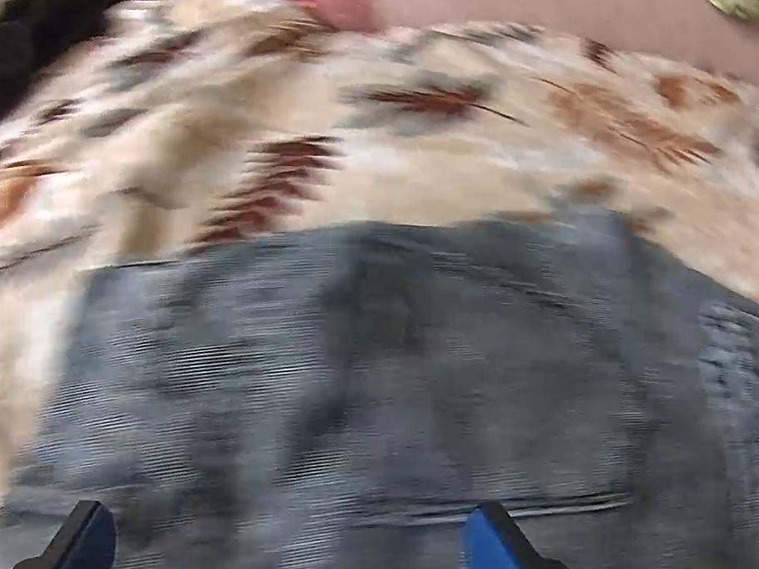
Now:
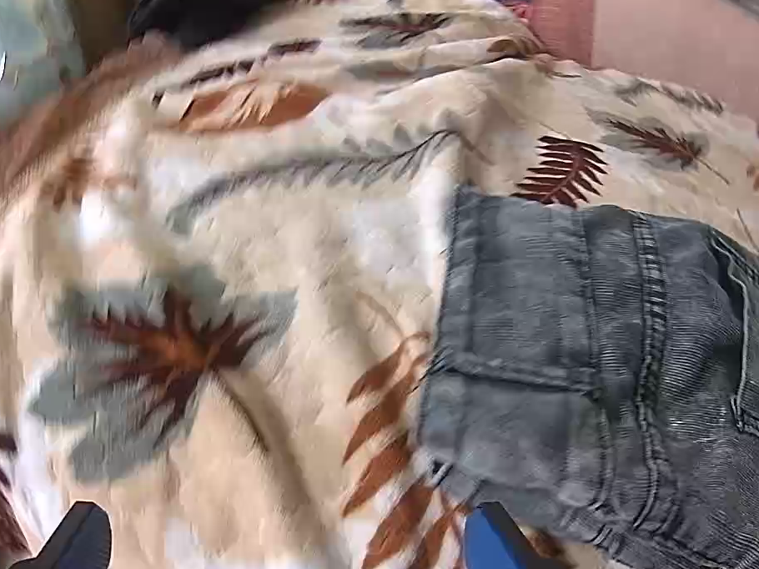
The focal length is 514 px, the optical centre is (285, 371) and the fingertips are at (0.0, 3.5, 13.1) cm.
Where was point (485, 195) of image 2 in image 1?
[115, 269]
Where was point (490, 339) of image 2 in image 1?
[50, 463]
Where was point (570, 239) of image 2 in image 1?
[157, 315]
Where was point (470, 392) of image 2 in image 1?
[7, 533]
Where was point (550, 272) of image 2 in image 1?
[122, 366]
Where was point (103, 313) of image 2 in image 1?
out of view
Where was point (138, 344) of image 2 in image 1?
out of view
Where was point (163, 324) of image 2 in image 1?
out of view
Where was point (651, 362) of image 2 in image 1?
[212, 459]
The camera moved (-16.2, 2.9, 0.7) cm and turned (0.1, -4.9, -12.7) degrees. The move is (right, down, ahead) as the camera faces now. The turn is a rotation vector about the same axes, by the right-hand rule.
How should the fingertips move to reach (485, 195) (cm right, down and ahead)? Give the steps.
In image 1: (115, 269)
Lens distortion: too large to triangulate
Depth ~ 24.4 cm
Right of the camera ~ 10.5 cm
Down from the camera ~ -9.2 cm
Offset = (right, down, depth) - fingertips = (10.5, -9.2, 24.4) - (0.0, 3.5, 13.1) = (10.5, -12.7, 11.3) cm
Between the fingers? no
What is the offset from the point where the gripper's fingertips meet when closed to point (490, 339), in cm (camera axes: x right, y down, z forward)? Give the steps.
In image 1: (50, 463)
Lens distortion: too large to triangulate
Depth ~ 18.8 cm
Right of the camera ~ 7.9 cm
Down from the camera ~ -1.2 cm
Offset = (right, down, depth) - fingertips = (7.9, -1.2, 18.8) - (0.0, 3.5, 13.1) = (7.9, -4.7, 5.7) cm
Between the fingers? no
